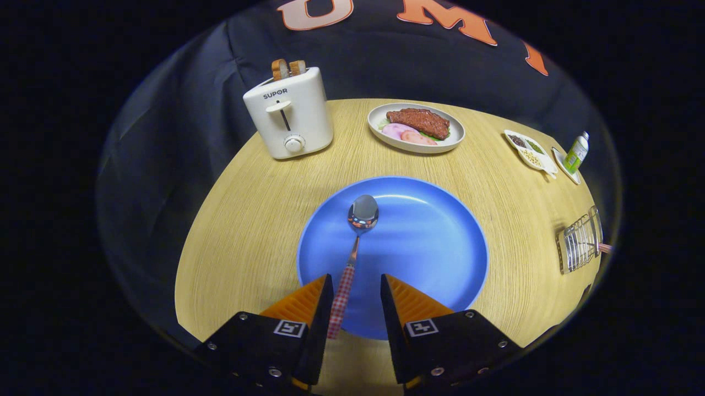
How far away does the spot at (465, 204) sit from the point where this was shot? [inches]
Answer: It's about 8.6 in away.
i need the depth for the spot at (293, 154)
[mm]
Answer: Around 294 mm.
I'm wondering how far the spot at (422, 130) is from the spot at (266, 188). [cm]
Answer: Approximately 30.9 cm.
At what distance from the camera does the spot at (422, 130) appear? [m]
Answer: Somewhere near 0.308 m.
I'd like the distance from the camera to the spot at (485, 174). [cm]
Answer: The depth is 24.9 cm.
